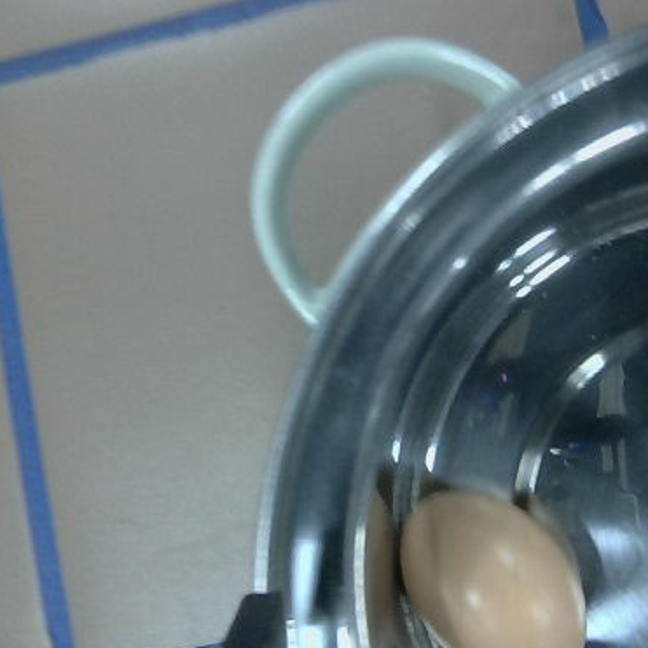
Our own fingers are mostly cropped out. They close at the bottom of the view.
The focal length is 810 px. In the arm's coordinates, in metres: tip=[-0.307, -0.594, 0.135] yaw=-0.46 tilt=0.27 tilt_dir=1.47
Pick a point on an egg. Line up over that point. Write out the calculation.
Egg: pixel (493, 585)
Where the gripper would land: (484, 579)
Error right in the picture ≈ 0.002 m
Error up in the picture ≈ -0.002 m
Picture right, in the arm's axes = (cos(yaw), sin(yaw)) = (cos(-0.46), sin(-0.46)) = (0.896, -0.444)
Picture up, in the arm's axes = (-sin(yaw), cos(yaw)) = (0.444, 0.896)
Move = error right × picture right + error up × picture up = 0.002 × (0.896, -0.444) + (-0.002) × (0.444, 0.896) = (0.001, -0.003) m
New position = tip + move = (-0.307, -0.594) + (0.001, -0.003) = (-0.306, -0.597) m
Length of the move = √(0.001² + (-0.003)²) = 0.003 m
Lined up already (within 0.02 m)? 0.003 < 0.02, so yes
